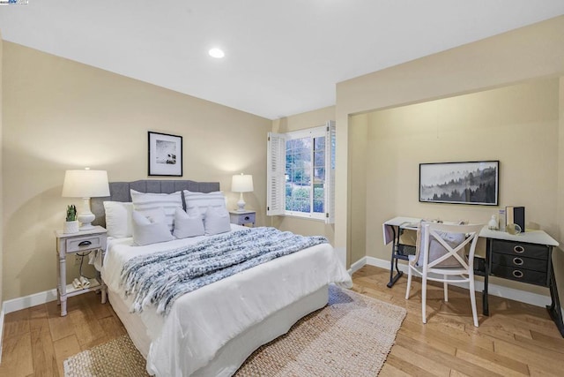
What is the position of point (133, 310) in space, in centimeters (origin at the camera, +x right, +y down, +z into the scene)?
(-96, 79, 156)

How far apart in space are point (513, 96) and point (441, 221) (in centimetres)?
163

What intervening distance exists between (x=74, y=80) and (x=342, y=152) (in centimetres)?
328

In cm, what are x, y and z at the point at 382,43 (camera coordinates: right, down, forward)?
(99, -141, 235)

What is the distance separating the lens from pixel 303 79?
10.4 feet

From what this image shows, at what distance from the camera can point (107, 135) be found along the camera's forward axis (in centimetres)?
294

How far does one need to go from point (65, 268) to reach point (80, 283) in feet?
0.72

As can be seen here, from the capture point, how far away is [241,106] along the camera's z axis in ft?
13.9

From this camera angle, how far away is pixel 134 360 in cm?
177

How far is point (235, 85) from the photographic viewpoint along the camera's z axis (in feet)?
11.0

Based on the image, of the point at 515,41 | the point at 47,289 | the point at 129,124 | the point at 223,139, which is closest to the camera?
the point at 515,41

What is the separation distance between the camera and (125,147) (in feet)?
10.2

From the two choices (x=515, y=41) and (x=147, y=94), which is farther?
(x=147, y=94)

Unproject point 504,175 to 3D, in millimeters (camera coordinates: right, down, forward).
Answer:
(2605, -155, 2814)

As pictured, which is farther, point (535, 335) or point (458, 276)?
point (458, 276)

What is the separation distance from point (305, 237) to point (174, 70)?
2520 mm

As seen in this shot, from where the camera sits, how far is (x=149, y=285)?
1624mm

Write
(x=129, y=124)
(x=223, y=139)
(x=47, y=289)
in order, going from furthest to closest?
(x=223, y=139)
(x=129, y=124)
(x=47, y=289)

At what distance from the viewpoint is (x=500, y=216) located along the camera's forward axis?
279cm

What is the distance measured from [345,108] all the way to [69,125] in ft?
10.7

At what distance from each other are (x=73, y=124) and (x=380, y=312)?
3.91m

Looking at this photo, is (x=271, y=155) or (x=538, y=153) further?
(x=271, y=155)

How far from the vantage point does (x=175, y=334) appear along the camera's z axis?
52.3 inches
